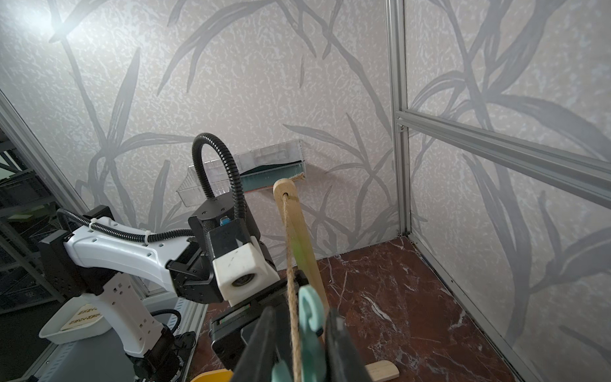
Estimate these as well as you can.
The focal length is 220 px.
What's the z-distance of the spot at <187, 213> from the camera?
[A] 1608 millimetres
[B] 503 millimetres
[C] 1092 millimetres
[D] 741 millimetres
D
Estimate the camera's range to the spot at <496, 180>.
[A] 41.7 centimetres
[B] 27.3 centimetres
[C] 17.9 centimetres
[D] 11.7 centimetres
A
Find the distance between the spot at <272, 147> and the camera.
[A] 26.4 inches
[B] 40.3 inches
A
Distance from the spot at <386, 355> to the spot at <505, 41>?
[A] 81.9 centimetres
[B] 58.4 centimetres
B
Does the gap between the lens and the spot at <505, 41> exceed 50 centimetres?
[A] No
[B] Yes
A
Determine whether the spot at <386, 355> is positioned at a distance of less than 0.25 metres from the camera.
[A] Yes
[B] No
B
